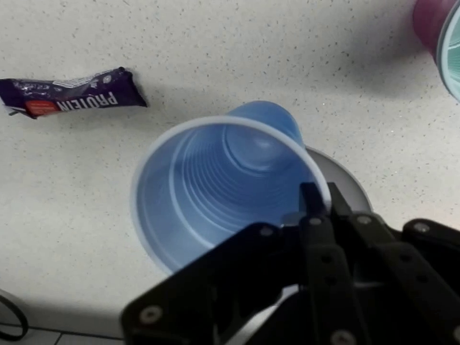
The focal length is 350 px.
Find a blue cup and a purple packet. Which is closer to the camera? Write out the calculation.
Blue cup: pixel (226, 166), depth ≈ 24.8 cm
Purple packet: pixel (36, 98), depth ≈ 35.3 cm
Comparison: 24.8 < 35.3
Closer to the camera: blue cup
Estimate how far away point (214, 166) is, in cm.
23.8
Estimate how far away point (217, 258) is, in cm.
10.7
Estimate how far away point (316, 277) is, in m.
0.09
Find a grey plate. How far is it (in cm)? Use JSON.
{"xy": [337, 175], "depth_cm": 39.5}
